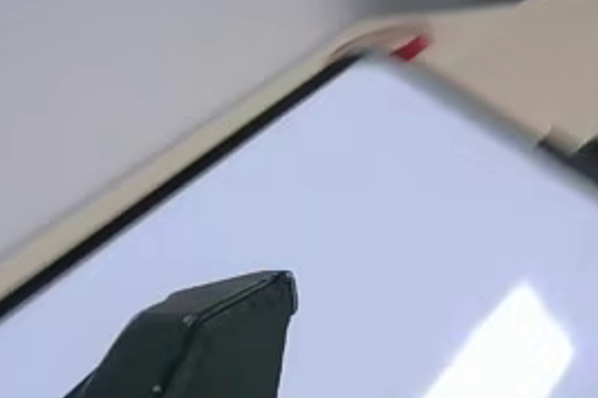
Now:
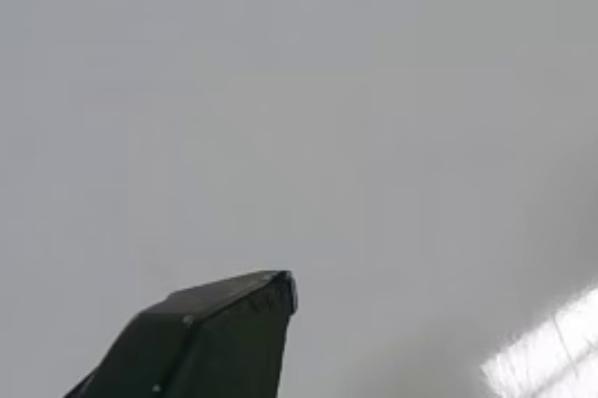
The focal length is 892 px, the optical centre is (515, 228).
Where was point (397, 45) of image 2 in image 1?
out of view
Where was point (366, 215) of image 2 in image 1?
out of view
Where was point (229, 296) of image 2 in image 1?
on the gripper
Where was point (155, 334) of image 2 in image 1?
on the gripper
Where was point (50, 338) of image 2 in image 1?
out of view
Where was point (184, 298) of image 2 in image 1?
on the gripper
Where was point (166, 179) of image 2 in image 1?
out of view
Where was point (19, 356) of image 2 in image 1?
out of view
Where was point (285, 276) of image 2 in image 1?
on the gripper
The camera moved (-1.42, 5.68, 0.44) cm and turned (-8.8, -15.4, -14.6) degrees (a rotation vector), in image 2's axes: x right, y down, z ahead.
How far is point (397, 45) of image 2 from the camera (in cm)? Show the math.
In image 1: out of view, so can't triangulate
Estimated depth ≈ 18.2 cm
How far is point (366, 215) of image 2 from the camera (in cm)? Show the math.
In image 1: out of view, so can't triangulate
Estimated depth ≈ 16.5 cm
